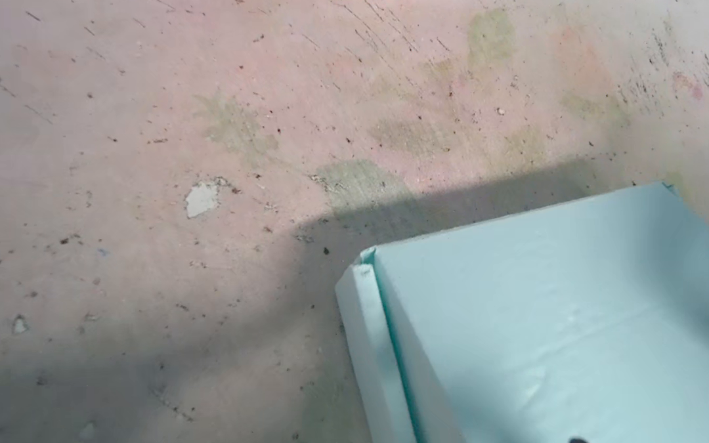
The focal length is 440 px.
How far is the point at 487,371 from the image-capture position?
11.4cm

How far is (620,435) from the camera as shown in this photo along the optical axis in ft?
0.34

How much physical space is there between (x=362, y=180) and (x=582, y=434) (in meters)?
0.12

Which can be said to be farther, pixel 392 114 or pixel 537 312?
pixel 392 114

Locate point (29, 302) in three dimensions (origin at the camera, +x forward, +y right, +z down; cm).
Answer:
(15.8, -9.7, 2.3)

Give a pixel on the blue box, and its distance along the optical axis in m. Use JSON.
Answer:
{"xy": [606, 356], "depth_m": 0.118}

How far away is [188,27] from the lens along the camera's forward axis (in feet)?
0.65

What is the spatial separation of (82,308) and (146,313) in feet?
0.06

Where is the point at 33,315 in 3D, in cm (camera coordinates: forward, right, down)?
(15.7, -9.5, 2.6)

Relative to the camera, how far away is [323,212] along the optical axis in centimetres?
18.5

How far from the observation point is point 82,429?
5.92 inches

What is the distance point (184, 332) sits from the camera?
0.16 meters

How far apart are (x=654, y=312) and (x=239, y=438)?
0.14m

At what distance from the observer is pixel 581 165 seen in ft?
0.74

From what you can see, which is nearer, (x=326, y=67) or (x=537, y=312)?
(x=537, y=312)

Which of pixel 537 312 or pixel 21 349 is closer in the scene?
pixel 537 312

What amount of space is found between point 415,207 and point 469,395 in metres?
0.10

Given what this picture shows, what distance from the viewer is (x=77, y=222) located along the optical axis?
0.17m
